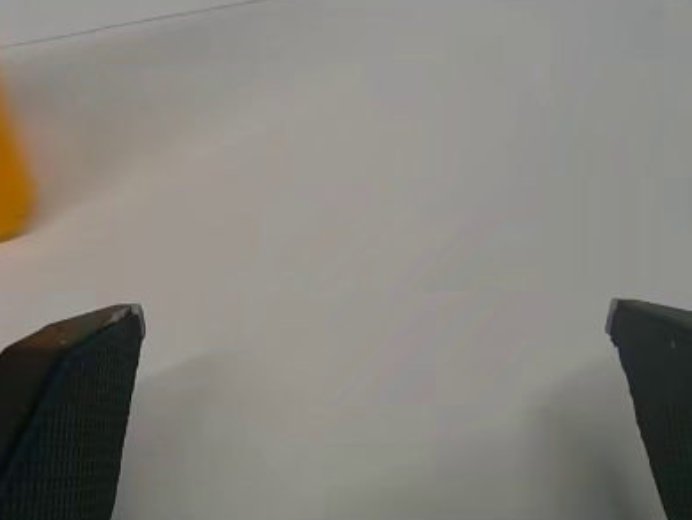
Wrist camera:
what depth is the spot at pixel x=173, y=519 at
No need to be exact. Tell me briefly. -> 92 millimeters from the camera.
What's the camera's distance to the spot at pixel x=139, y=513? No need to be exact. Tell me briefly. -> Somewhere near 91 millimeters.
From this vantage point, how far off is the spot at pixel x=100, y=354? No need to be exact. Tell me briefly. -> Close to 81 millimeters.
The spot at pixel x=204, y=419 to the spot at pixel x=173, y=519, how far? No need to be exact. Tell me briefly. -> My estimate is 17 millimeters.
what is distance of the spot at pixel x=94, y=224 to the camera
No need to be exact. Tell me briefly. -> Roughly 146 millimeters.
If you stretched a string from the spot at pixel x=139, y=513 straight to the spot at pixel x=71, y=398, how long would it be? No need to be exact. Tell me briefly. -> 26 millimeters or so.
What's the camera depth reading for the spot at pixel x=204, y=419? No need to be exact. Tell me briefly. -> The camera is 105 millimeters from the spot at pixel x=204, y=419.
